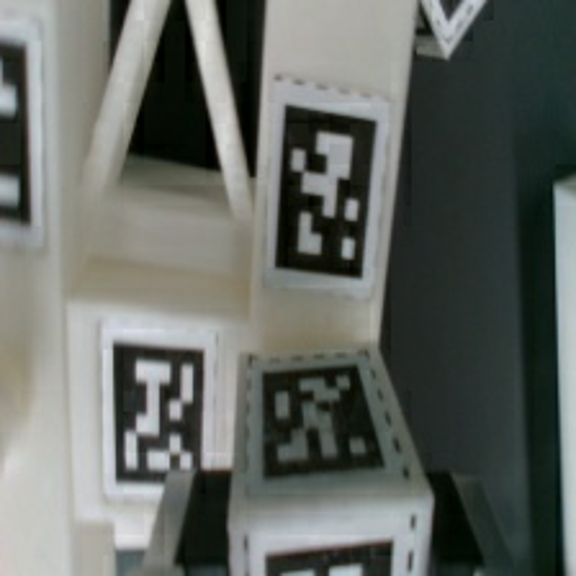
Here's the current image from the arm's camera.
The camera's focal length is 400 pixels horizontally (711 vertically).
Tell me the distance between the camera and the point at column 523, row 430. Answer in cm. No need to be exact.
=> 22 cm
Tell me the distance between the camera and the point at column 448, row 196. Answer in cm. No need to be exact.
=> 19 cm
Tell me the distance between the camera and the point at column 356, row 289. Answer in cm. No need to be exact.
=> 9 cm
Tell me the distance between the camera and the point at column 68, row 482. Answer in cm. No need to be exact.
=> 9 cm
Tell me the distance between the camera and the point at column 543, row 528. Answer in cm. No need to be exact.
=> 23 cm
Tell me the distance between the camera and the point at column 379, row 50. Answer in cm. No need to be exact.
=> 8 cm
Camera-to-point at column 286, row 137 range in cm? No need to be exact.
=> 8 cm
Q: distance between the point at column 448, row 196 and the point at column 523, row 430 in cm? No need to be exact.
=> 9 cm
